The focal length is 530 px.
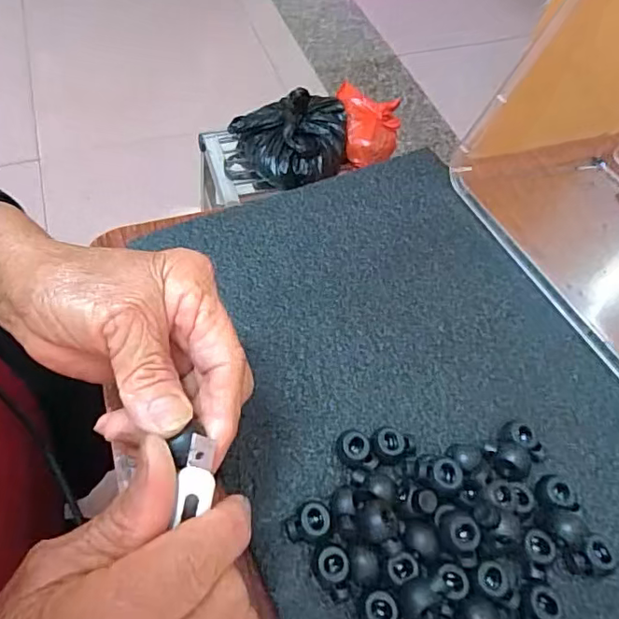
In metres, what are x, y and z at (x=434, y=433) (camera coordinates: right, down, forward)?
(0.066, 0.065, 0.311)

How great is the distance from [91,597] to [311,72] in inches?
52.54

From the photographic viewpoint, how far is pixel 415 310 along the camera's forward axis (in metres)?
0.348

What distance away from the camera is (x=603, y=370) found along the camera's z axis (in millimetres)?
347

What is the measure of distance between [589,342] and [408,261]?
0.116m

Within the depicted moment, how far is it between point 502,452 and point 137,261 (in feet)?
0.688

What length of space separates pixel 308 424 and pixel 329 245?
0.123 metres

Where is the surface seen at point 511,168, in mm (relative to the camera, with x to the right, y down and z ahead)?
(159, -115, 435)

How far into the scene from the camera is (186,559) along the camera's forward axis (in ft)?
0.581

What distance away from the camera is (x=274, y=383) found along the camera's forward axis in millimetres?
307

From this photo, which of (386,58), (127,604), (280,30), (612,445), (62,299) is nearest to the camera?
(127,604)

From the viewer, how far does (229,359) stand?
21.1cm

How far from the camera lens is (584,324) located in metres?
0.355

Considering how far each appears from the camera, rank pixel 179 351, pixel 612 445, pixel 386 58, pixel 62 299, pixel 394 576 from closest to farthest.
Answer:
1. pixel 62 299
2. pixel 179 351
3. pixel 394 576
4. pixel 612 445
5. pixel 386 58

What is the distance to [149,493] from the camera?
18.5 cm

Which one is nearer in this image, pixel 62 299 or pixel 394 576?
pixel 62 299

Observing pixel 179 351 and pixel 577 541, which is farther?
pixel 577 541

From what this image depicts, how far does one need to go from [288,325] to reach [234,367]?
116mm

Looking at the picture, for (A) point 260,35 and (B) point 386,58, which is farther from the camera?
(A) point 260,35

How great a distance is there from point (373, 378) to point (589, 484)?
12.1cm

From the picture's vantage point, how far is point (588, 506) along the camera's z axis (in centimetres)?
30.7

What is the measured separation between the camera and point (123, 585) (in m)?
0.168

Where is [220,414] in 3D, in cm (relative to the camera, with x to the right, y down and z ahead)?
(-3.5, 3.9, 20.7)
